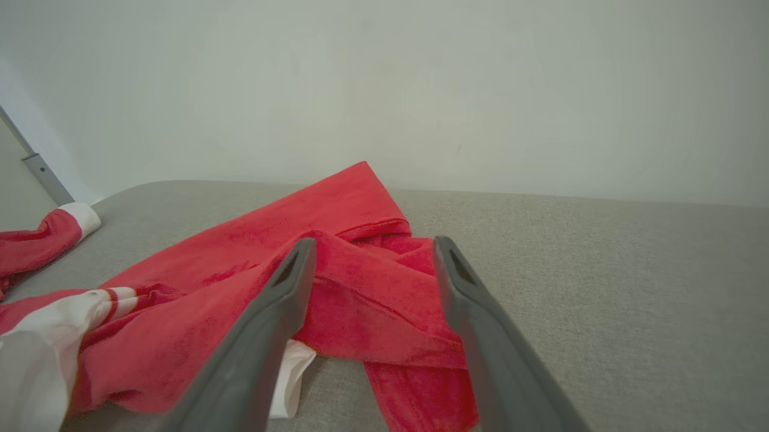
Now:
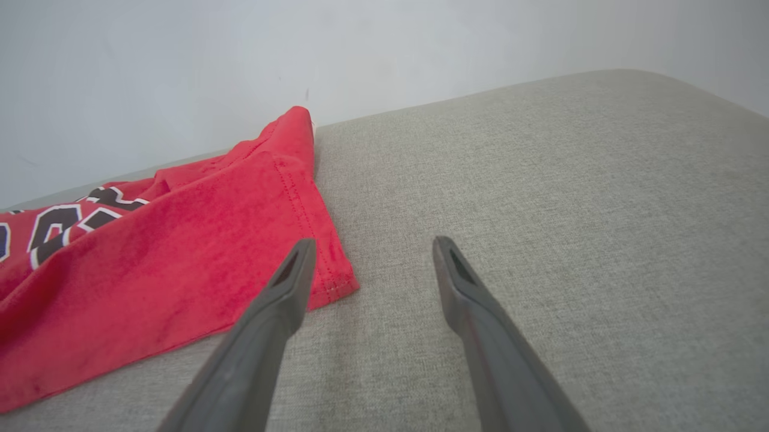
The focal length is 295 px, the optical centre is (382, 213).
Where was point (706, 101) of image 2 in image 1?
out of view
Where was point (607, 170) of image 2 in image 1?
out of view
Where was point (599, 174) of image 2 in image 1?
out of view
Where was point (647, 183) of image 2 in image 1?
out of view
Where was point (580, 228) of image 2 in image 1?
out of view
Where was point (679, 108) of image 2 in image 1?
out of view
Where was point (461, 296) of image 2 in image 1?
on the gripper
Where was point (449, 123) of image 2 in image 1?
[634, 254]
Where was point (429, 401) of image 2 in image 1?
out of view
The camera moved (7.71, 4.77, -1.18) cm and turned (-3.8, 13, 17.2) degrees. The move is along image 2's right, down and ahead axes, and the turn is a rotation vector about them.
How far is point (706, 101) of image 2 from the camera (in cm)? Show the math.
Same point in image 1: out of view, so can't triangulate
Depth ≈ 24.8 cm
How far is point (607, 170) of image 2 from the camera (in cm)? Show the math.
Same point in image 1: out of view, so can't triangulate
Depth ≈ 18.7 cm
